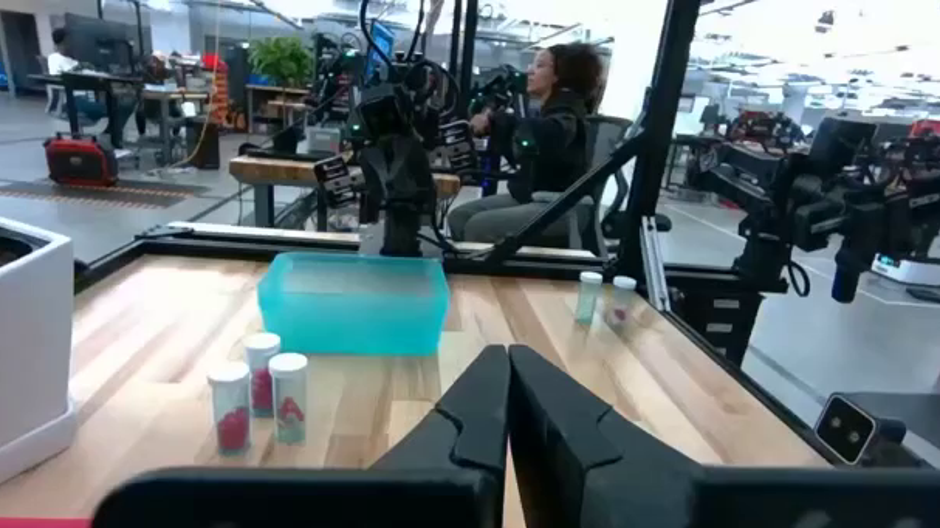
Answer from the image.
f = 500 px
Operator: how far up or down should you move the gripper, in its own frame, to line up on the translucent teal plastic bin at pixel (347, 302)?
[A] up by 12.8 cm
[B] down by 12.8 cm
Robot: B
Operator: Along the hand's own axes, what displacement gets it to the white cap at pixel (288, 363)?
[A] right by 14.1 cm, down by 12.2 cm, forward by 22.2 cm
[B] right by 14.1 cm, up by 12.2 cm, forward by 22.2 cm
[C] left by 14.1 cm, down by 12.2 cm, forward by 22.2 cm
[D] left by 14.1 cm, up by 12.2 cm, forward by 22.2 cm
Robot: C
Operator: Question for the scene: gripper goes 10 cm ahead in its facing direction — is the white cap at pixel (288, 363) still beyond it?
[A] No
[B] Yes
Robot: B
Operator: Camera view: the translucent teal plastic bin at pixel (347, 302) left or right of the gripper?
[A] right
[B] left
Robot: B
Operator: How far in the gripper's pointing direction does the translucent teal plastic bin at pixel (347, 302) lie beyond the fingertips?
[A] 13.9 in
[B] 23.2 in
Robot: A
